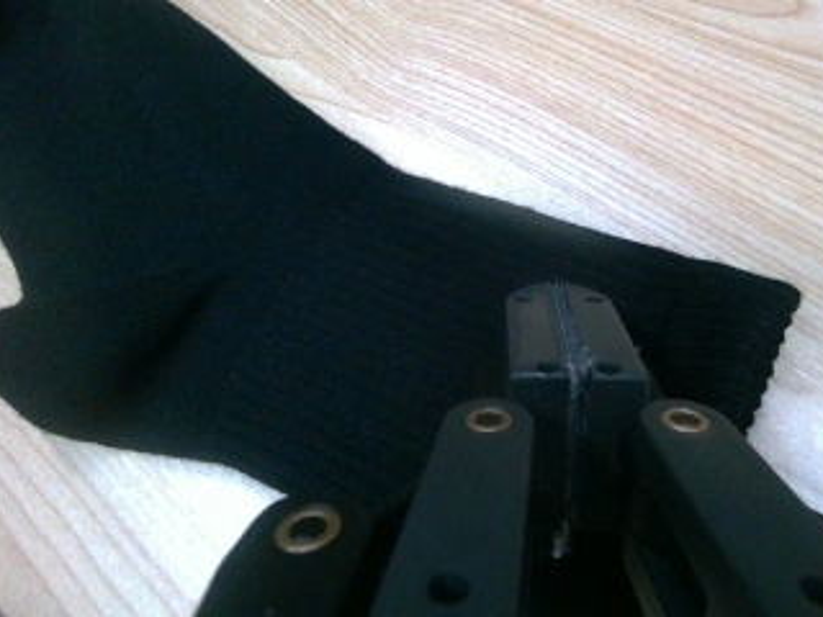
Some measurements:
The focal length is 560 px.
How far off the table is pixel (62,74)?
approximately 0 mm

